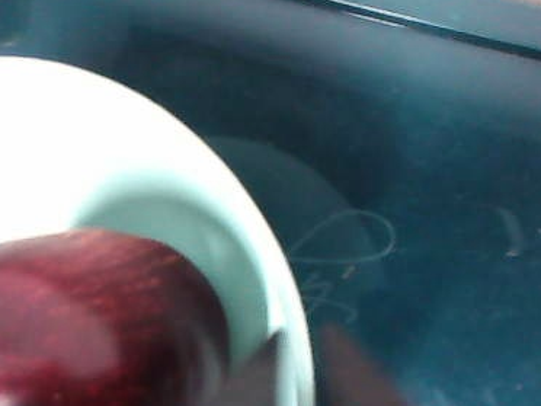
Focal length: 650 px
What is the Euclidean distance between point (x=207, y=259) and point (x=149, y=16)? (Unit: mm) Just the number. 67
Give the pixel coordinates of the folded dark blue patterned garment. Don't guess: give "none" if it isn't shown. none
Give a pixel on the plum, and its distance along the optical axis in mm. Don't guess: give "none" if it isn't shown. (x=44, y=381), 106 mm
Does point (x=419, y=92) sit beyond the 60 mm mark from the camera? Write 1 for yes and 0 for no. 1
